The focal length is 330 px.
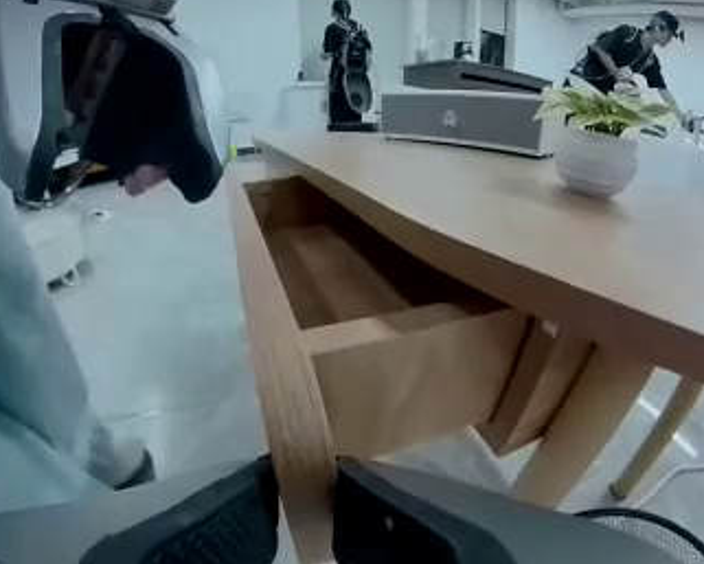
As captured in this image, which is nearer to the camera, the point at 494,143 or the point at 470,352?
the point at 470,352

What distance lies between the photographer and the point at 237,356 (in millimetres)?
714

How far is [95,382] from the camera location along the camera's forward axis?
0.594m

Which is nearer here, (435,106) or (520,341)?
(520,341)

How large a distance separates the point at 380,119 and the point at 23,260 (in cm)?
51.4

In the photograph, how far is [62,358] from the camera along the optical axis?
0.313m

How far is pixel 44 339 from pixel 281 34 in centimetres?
431.9

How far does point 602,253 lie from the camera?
0.405 feet

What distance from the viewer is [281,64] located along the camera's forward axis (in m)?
3.507

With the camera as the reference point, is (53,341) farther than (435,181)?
Yes

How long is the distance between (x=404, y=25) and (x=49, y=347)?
520.0 centimetres

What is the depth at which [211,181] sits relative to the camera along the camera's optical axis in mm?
123

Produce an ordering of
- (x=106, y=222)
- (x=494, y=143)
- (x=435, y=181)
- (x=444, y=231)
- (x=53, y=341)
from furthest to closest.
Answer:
(x=106, y=222)
(x=494, y=143)
(x=53, y=341)
(x=435, y=181)
(x=444, y=231)

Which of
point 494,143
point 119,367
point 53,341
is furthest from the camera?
point 119,367

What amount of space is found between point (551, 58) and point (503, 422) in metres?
6.387

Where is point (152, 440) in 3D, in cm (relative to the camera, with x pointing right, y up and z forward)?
(-35.8, -28.9, 49.6)

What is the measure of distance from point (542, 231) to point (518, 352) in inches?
2.32

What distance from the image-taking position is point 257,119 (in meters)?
3.643

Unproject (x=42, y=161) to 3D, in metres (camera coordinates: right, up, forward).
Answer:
(-0.089, 0.038, 0.070)

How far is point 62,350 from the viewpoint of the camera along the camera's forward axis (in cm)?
31.6

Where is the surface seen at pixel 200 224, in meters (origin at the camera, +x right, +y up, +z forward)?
(-0.744, 0.293, 1.524)

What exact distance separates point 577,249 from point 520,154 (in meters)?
0.328

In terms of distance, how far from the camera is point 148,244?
129.7 cm
